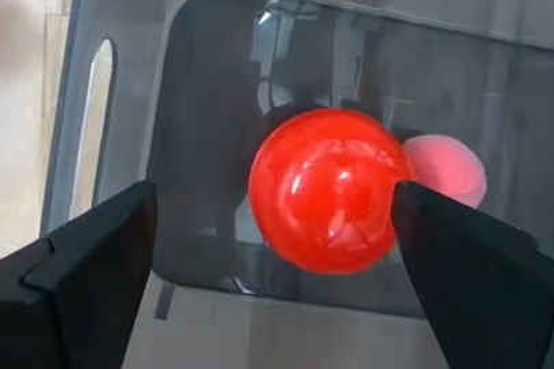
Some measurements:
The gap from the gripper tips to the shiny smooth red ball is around 2.9 cm.
